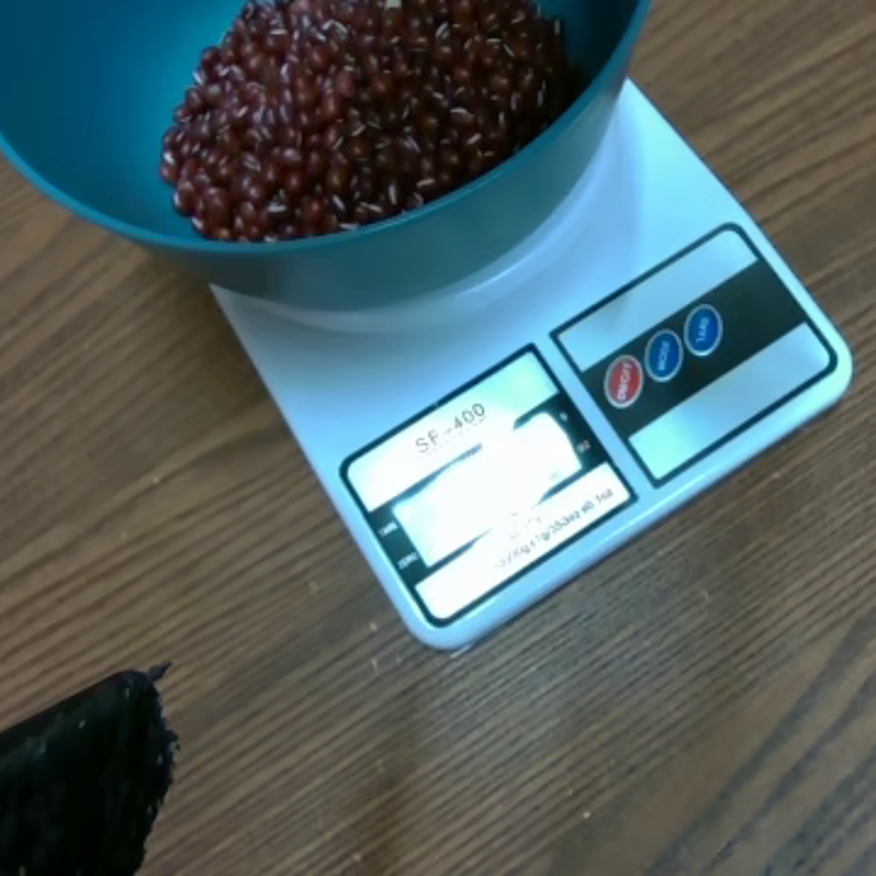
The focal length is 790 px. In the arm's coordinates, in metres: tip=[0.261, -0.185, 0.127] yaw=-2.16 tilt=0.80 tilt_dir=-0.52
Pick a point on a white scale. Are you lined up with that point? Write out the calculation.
White scale: pixel (521, 410)
Spot straight below the gripper: (585, 722)
Error right in the image: about -0.018 m
Error up in the image: about 0.087 m
Image right, in the arm's axes = (cos(yaw), sin(yaw)) = (cos(-2.16), sin(-2.16)) = (-0.556, -0.831)
Image up, in the arm's axes = (-sin(yaw), cos(yaw)) = (0.831, -0.556)
Move = error right * image right + error up * image up = -0.018 * (-0.556, -0.831) + 0.087 * (0.831, -0.556) = (0.082, -0.033) m
New position = tip + move = (0.261, -0.185) + (0.082, -0.033) = (0.343, -0.218) m
Distance to move = sqrt(0.082^2 + (-0.033)^2) = 0.088 m
Lined up (within 0.02 m)? 0.088 >= 0.02, so no
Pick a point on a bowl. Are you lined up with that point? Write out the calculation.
Bowl: pixel (79, 64)
Spot straight below the gripper: (585, 722)
Error right in the image: about -0.134 m
Error up in the image: about 0.167 m
Image right, in the arm's axes = (cos(yaw), sin(yaw)) = (cos(-2.16), sin(-2.16)) = (-0.556, -0.831)
Image up, in the arm's axes = (-sin(yaw), cos(yaw)) = (0.831, -0.556)
Move = error right * image right + error up * image up = -0.134 * (-0.556, -0.831) + 0.167 * (0.831, -0.556) = (0.213, 0.019) m
New position = tip + move = (0.261, -0.185) + (0.213, 0.019) = (0.474, -0.166) m
Distance to move = sqrt(0.213^2 + 0.019^2) = 0.214 m
Lined up (within 0.02 m)? 0.214 >= 0.02, so no
